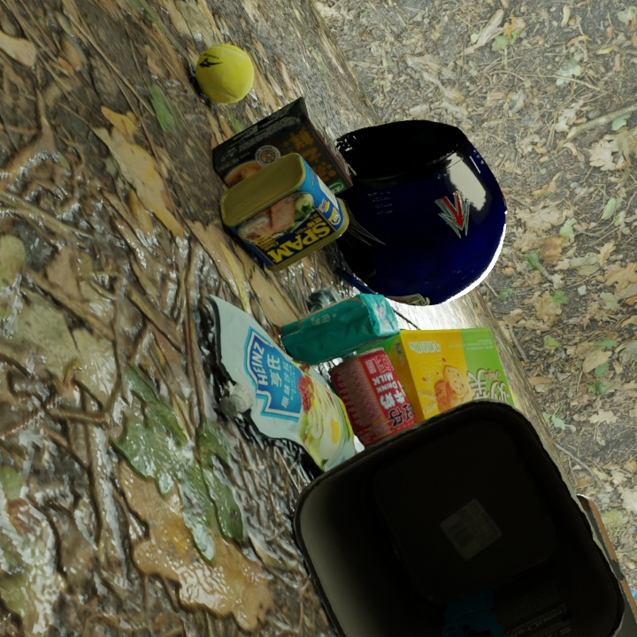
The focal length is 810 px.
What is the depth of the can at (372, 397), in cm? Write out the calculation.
Edges: (353, 355), (391, 435)
Real size across the view ≈ 9.3 cm
Apparent size = √((391 − 353)² + (435 − 355)²) = 89 px
Distance from the camera = focal length × real size / apparent size = 810 × 9.3 / 89 = 84.6 cm
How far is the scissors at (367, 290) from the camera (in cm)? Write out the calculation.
Edges: (335, 268), (418, 328)
Real size across the view ≈ 14.1 cm
Apparent size = √((418 − 335)² + (328 − 268)²) = 102 px
Distance from the camera = focal length × real size / apparent size = 810 × 14.1 / 102 = 112.0 cm
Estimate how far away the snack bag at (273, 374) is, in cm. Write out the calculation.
Edges: (215, 321), (362, 448)
Real size across the view ≈ 16.0 cm
Apparent size = √((362 − 215)² + (448 − 321)²) = 194 px
Distance from the camera = focal length × real size / apparent size = 810 × 16.0 / 194 = 66.8 cm
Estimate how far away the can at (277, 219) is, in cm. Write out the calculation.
Edges: (236, 238), (325, 184)
Real size across the view ≈ 10.4 cm
Apparent size = √((325 − 236)² + (238 − 184)²) = 104 px
Distance from the camera = focal length × real size / apparent size = 810 × 10.4 / 104 = 81.0 cm
